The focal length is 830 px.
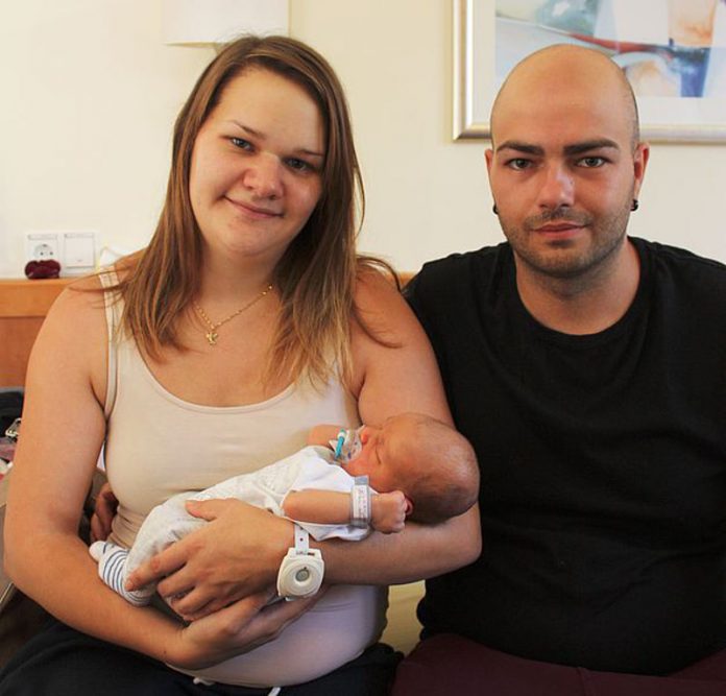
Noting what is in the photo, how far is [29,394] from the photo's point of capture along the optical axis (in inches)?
51.8

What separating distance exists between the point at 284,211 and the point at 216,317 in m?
0.22

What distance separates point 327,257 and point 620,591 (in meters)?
0.72

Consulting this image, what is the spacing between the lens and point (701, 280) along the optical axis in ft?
4.51

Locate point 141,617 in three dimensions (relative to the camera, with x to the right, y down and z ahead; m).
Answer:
(-0.31, 0.38, 1.18)

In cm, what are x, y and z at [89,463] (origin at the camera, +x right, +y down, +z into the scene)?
(-43, 18, 132)

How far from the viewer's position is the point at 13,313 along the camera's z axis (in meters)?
2.21

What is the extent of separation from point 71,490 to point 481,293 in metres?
0.75

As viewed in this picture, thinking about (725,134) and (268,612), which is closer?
(268,612)

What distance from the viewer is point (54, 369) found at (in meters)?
1.30

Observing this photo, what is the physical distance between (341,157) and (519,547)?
70 centimetres

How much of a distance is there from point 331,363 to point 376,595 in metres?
0.38

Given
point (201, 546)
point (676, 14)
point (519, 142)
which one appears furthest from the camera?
point (676, 14)

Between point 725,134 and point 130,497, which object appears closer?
point 130,497

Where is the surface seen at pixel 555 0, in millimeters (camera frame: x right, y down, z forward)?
(534, -964, 2314)

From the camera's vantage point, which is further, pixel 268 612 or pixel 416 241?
pixel 416 241

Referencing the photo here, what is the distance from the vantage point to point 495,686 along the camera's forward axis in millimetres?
1221

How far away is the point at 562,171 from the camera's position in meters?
1.30

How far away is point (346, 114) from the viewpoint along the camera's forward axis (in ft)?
4.40

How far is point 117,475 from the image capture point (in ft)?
4.26

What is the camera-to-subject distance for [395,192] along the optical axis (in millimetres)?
2377

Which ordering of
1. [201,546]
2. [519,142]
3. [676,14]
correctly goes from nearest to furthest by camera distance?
1. [201,546]
2. [519,142]
3. [676,14]

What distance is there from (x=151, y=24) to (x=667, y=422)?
5.60ft
